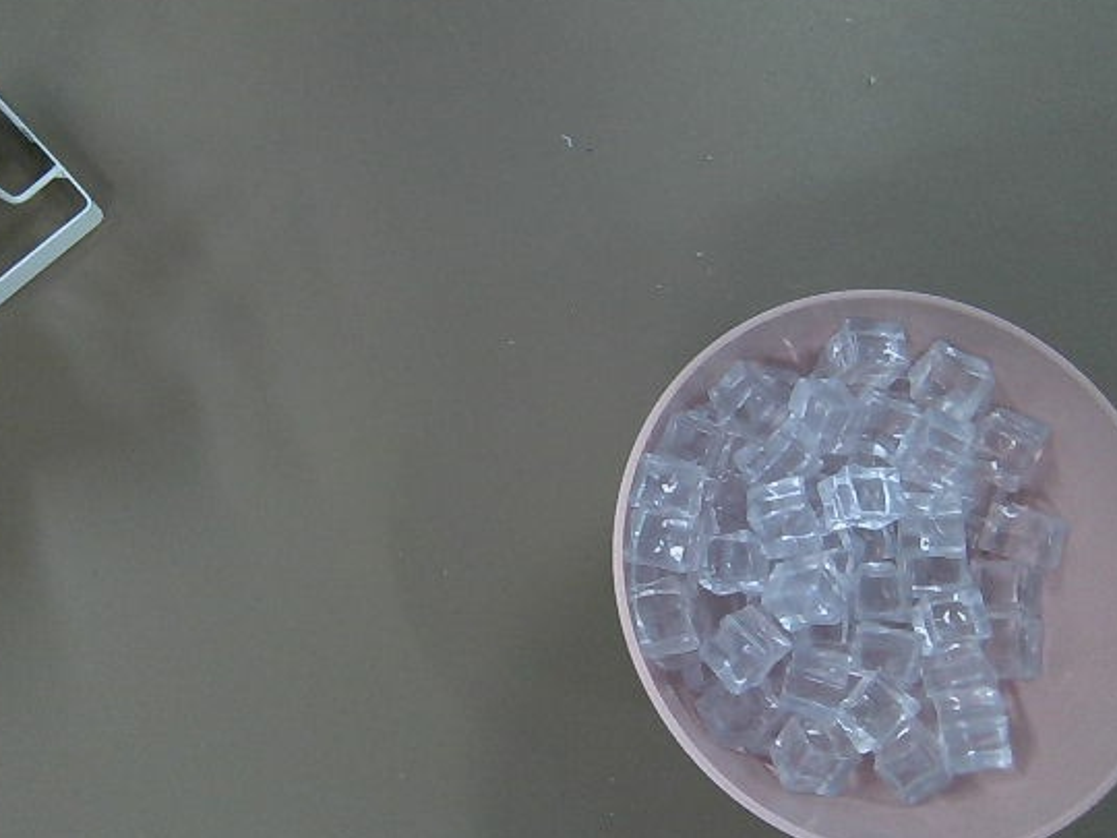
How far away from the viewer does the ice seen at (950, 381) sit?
Approx. 36.3 centimetres
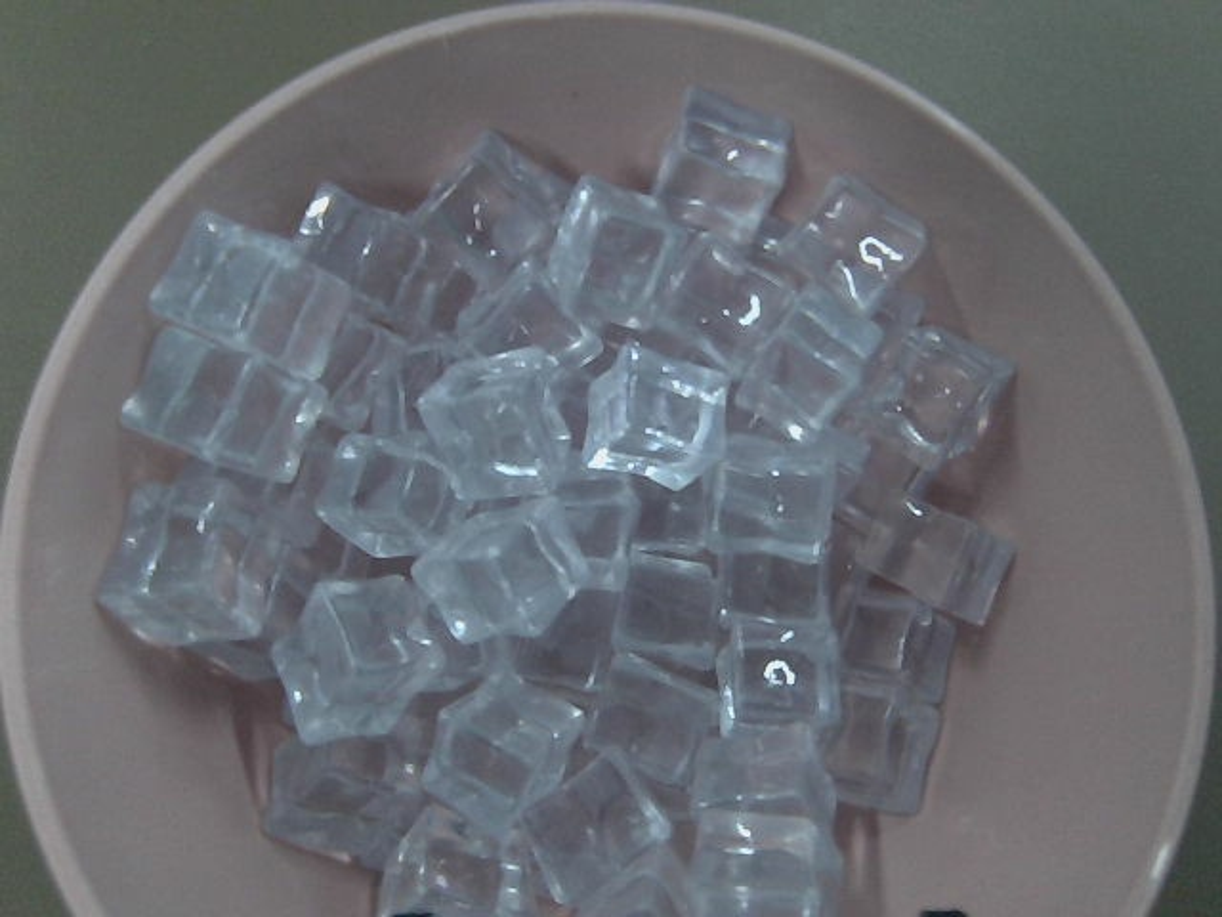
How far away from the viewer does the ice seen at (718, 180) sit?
Approx. 18.7 centimetres
